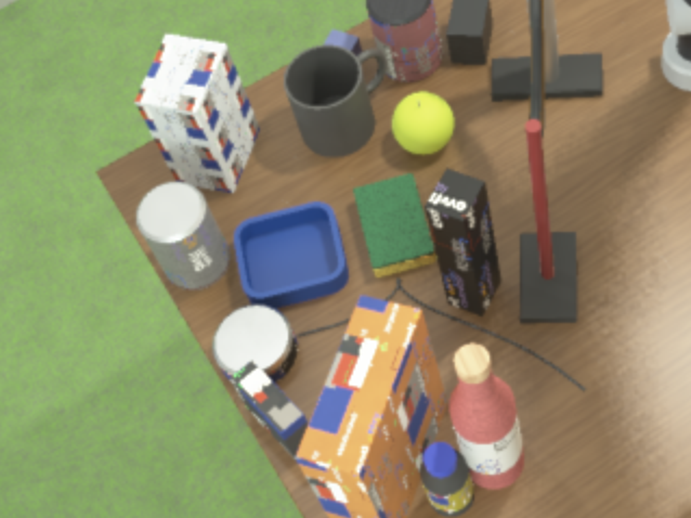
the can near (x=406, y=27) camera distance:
1.52 meters
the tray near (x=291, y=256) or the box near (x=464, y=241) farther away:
the tray
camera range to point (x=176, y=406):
2.29 meters
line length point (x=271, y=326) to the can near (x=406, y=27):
0.36 meters
